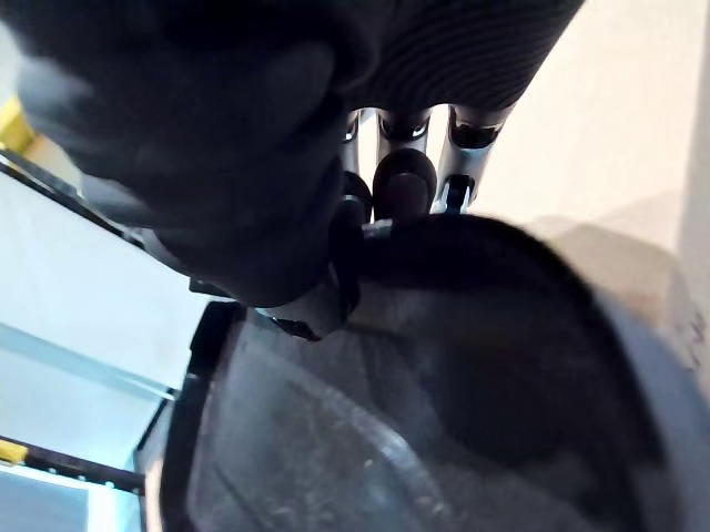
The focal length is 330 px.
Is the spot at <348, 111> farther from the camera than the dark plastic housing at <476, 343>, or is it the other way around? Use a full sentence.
Between the dark plastic housing at <476, 343> and the spot at <348, 111>, the one that lies farther from the camera is the dark plastic housing at <476, 343>.
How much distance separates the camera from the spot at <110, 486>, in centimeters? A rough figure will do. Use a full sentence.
Along the camera's viewing axis, the spot at <110, 486> is 75 cm out.
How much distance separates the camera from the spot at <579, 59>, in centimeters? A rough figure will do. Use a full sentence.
Looking through the camera, the spot at <579, 59> is about 19 cm away.
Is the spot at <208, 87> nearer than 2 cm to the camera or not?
No.
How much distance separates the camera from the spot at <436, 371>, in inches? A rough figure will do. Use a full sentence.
The spot at <436, 371> is at a depth of 5 in.
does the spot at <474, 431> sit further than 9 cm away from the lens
Yes.
